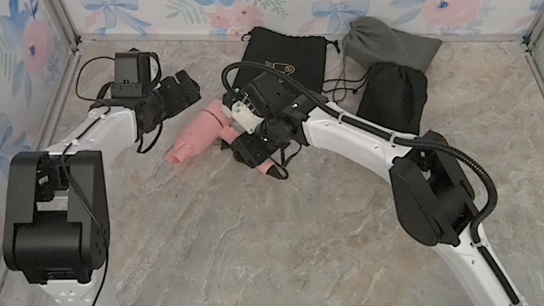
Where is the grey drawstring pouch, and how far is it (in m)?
(369, 41), 1.127 m
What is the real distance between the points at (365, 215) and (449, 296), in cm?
19.8
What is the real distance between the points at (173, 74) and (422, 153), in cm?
48.1
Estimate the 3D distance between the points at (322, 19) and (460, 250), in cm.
71.9
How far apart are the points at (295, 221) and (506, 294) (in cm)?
39.1
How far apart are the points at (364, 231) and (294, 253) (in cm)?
14.0
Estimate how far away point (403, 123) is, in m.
0.964
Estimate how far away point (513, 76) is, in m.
1.158
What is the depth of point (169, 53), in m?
1.195
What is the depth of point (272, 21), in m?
1.221
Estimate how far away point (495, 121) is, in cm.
107.3
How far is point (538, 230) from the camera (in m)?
0.917
